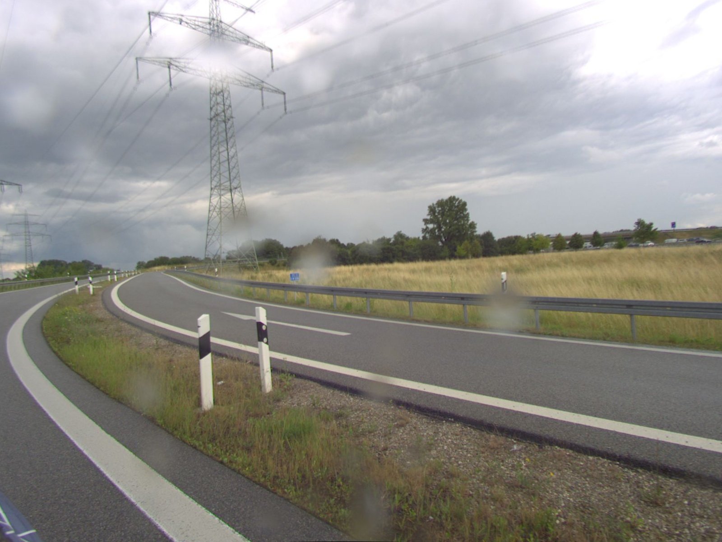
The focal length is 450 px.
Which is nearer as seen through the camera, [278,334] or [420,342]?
[420,342]

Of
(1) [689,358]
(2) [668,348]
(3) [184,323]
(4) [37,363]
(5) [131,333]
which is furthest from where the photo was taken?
(3) [184,323]

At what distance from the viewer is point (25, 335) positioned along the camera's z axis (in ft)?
38.9

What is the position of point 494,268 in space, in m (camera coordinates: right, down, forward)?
(11.21, -0.24, 38.35)

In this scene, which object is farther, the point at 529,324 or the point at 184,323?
the point at 529,324

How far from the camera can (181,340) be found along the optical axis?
31.1 ft

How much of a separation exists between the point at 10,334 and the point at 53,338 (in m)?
1.81

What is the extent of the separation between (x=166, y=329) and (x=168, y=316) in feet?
11.3

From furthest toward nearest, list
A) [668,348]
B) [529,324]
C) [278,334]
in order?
[529,324]
[278,334]
[668,348]

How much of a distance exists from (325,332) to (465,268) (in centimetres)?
3286

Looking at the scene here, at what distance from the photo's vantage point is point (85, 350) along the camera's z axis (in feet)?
27.8

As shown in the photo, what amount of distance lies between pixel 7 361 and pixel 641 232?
92805mm

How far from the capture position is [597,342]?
9226 millimetres

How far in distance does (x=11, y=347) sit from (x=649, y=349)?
42.6 ft

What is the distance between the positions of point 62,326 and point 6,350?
11.8 feet

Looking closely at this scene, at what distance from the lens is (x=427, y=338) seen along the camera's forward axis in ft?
31.1

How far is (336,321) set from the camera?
1288cm

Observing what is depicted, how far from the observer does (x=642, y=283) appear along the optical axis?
64.4 feet

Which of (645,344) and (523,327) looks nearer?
(645,344)

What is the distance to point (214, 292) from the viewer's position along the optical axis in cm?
2909

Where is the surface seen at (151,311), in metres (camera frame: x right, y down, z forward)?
(-7.84, 1.48, 16.61)

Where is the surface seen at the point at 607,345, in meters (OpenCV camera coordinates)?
(4.64, 1.36, 8.63)

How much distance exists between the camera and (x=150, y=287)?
3534 cm
